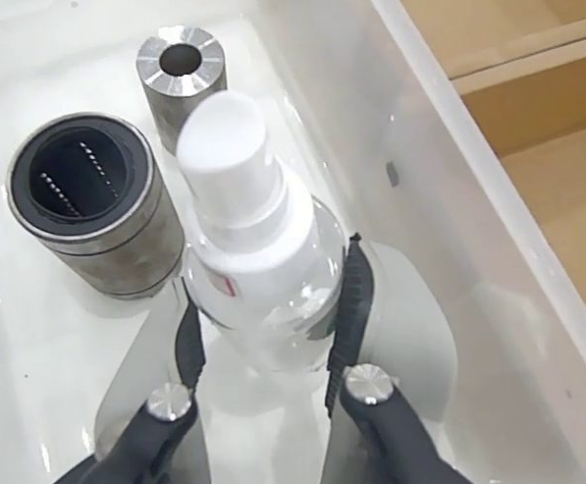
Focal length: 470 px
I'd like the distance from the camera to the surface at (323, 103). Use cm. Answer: 22.5 centimeters
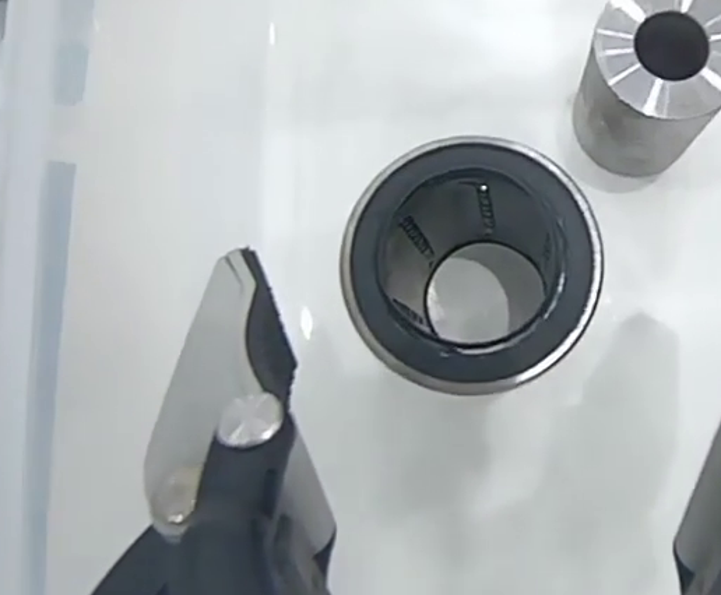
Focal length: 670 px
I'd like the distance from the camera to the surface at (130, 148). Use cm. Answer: 15.6 centimeters
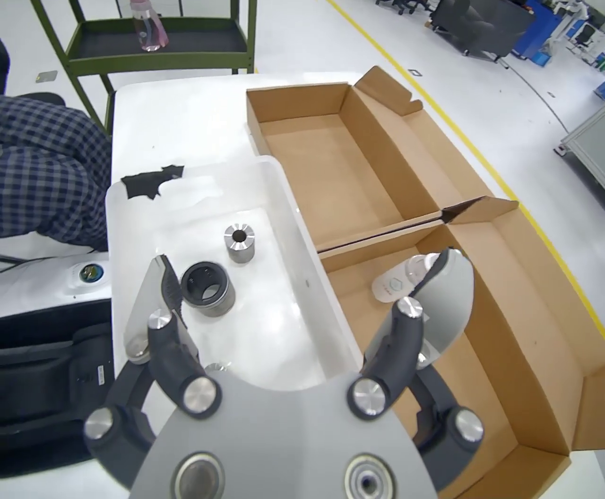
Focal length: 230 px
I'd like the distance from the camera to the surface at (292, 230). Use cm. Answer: 27.4 centimeters
